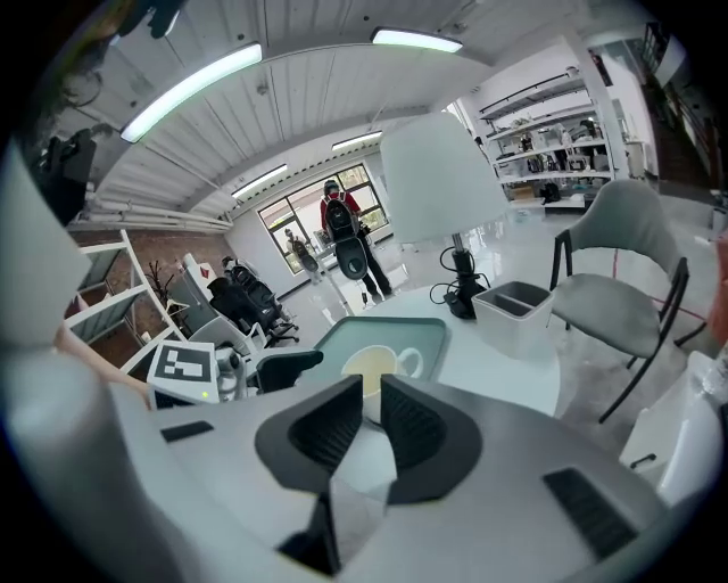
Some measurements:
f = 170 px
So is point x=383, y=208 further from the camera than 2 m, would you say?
Yes.
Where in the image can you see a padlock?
I can't see the padlock here.
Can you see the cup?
Yes.
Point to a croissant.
I can't see the croissant here.
